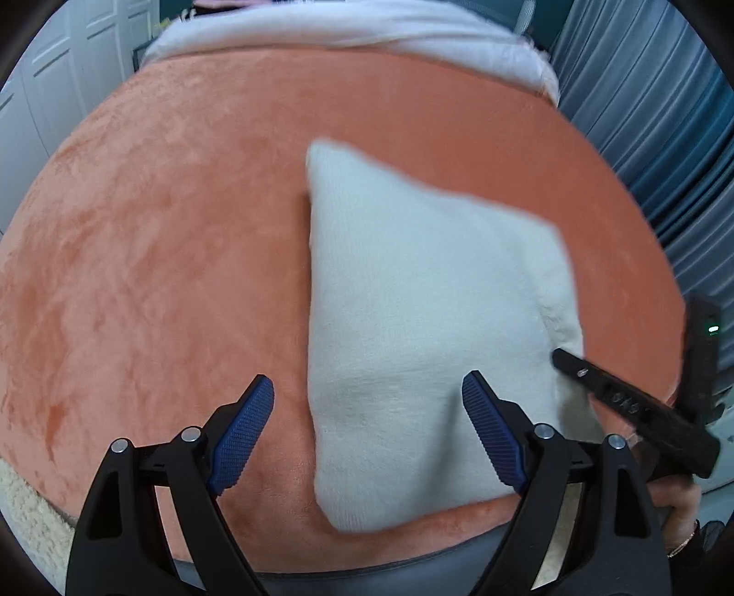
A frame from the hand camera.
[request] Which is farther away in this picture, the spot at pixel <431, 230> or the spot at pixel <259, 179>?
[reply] The spot at pixel <259, 179>.
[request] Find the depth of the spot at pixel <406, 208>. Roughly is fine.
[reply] 19 centimeters.
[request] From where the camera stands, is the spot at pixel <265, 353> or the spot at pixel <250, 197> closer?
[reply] The spot at pixel <265, 353>.
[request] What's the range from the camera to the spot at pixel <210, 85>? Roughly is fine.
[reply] 39 centimeters.
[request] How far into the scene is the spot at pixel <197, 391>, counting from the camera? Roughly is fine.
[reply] 17 centimeters.
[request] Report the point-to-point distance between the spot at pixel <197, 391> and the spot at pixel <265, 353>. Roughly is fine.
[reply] 6 centimeters.
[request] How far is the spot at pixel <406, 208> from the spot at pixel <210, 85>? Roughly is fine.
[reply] 55 centimeters.
